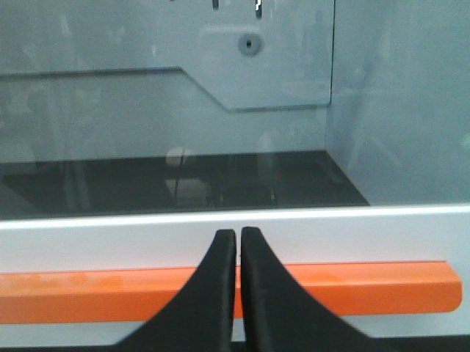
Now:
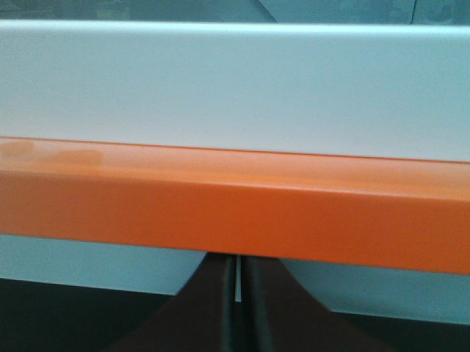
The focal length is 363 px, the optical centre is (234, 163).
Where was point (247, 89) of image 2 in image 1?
[187, 234]
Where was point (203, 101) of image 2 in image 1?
[168, 240]
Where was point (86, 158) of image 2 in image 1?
[118, 272]
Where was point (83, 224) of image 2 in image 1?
[120, 303]
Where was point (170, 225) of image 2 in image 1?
[158, 299]
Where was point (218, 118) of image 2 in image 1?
[176, 246]
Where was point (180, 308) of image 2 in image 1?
on the gripper
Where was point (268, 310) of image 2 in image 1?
on the gripper
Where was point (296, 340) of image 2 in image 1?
on the gripper
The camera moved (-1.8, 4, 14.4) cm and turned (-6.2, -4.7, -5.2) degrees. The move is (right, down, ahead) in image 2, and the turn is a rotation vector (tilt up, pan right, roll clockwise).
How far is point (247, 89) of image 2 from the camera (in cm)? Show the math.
Same point in image 1: (187, 234)
Lens distortion: small
With the camera's turn undone = (187, 234) rotated by (6.2, 4.7, 5.2) degrees = (213, 190)
Shift in y = 190 - 89 = 101 px
Pixels from centre = 190 - 163 = 27 px
Depth = (focal length · move down - pixels from centre · move ahead) / shift = (363 · 4 - 27 · 14.4) / 101 = (1452 - 388.8) / 101 = 1063.2 / 101 = 10.5 cm
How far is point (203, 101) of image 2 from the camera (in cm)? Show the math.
Same point in image 1: (168, 240)
Lens distortion: small
With the camera's turn undone = (168, 240) rotated by (6.2, 4.7, 5.2) degrees = (194, 194)
Shift in y = 194 - 101 = 93 px
Pixels from centre = 194 - 163 = 31 px
Depth = (focal length · move down - pixels from centre · move ahead) / shift = (363 · 4 - 31 · 14.4) / 93 = (1452 - 446.4) / 93 = 1005.6 / 93 = 10.8 cm
